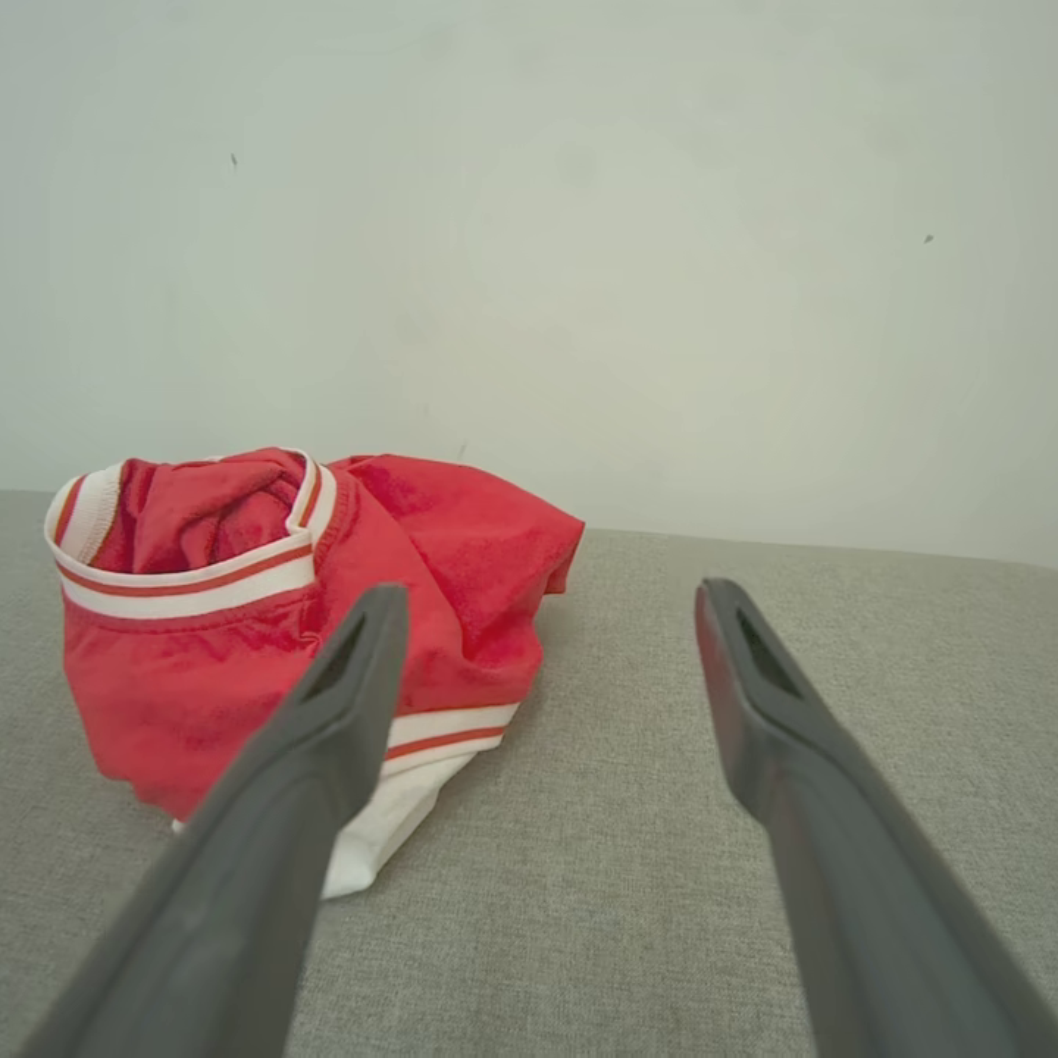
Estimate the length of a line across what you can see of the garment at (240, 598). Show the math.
Actual size ≈ 19.5 cm
Endpoints: (53, 502), (503, 733)
Size in the image = √((503 − 53)² + (733 − 502)²) = 506 px
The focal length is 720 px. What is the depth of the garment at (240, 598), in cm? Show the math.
Distance = focal length × actual size / size in the image = 720 × 19.5 / 506 = 27.7 cm
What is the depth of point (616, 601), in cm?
40.4
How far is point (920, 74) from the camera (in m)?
0.526
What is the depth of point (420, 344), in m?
0.642
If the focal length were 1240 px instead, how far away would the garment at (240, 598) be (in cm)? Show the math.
Distance = focal length × actual size / size in the image = 1240 × 19.5 / 506 = 47.8 cm
